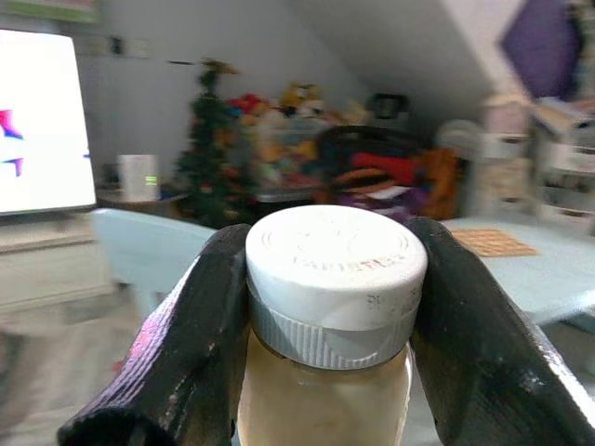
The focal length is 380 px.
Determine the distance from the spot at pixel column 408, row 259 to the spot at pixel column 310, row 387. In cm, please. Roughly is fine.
Straight line: 3 centimeters.
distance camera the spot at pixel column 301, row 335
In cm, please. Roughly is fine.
About 7 centimeters from the camera.
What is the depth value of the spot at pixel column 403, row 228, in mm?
Roughly 83 millimeters.
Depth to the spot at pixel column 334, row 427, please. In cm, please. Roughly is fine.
Estimated at 8 centimeters.
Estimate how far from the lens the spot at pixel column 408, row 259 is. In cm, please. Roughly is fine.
I'd say 7 centimeters.
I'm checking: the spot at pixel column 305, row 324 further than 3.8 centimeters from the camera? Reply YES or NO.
YES
